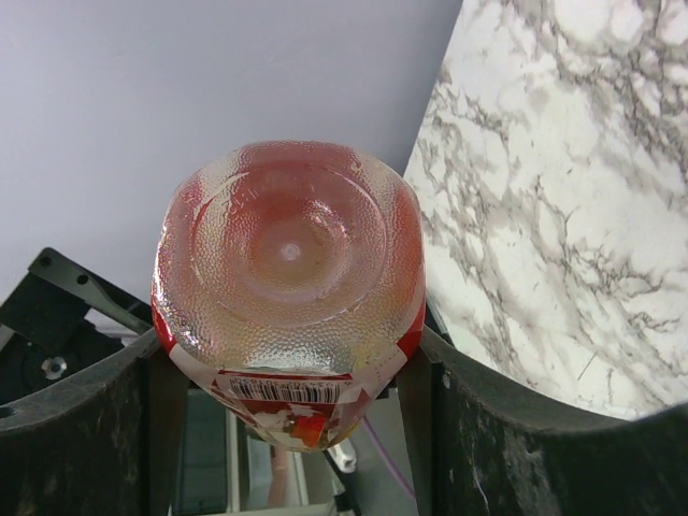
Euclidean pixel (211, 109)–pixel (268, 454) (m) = 1.90
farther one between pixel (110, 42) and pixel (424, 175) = pixel (424, 175)
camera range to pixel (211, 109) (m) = 0.61
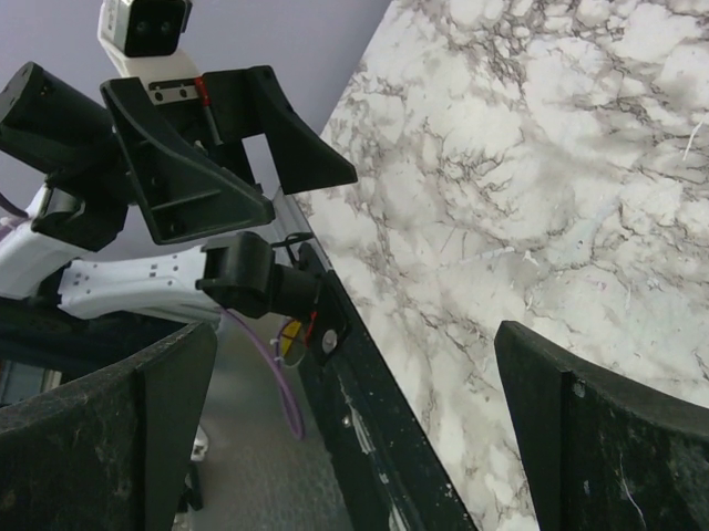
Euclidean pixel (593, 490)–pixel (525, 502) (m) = 0.28
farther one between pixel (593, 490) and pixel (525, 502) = pixel (525, 502)
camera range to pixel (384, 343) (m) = 0.50
